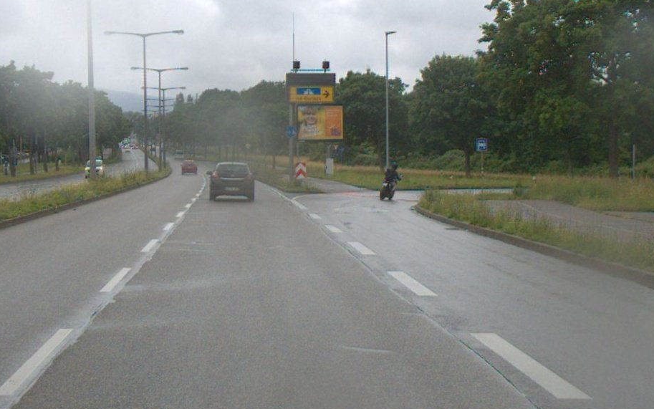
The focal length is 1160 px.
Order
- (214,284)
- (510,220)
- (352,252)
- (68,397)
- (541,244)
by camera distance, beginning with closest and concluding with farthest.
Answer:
(68,397) → (214,284) → (352,252) → (541,244) → (510,220)

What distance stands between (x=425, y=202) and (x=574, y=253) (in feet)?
59.7

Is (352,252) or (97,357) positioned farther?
(352,252)

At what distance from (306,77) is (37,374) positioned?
163ft

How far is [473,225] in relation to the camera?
89.7 ft

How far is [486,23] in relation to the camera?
62.5 meters

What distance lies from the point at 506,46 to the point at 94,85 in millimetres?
24511

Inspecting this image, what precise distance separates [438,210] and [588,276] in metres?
17.7

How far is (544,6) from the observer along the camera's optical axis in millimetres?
60803

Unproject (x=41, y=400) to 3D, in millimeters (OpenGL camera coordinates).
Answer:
(-1773, -1154, -7123)

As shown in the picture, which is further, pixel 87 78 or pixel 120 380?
pixel 87 78

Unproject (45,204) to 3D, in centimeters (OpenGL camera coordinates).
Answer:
(-739, 0, -3000)

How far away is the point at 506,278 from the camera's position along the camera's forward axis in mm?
15395

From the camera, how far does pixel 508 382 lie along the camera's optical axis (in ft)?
26.4

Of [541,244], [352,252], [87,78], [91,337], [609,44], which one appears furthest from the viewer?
[609,44]

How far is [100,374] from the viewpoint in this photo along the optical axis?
794cm

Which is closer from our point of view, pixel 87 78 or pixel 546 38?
pixel 87 78

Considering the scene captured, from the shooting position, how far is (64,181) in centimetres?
3532

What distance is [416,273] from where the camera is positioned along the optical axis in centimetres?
1566

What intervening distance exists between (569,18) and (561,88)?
14.3 ft

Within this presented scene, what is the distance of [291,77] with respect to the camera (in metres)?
57.1

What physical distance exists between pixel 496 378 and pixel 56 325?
13.3 feet

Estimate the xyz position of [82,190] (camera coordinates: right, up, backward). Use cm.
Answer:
(-830, 45, -3883)
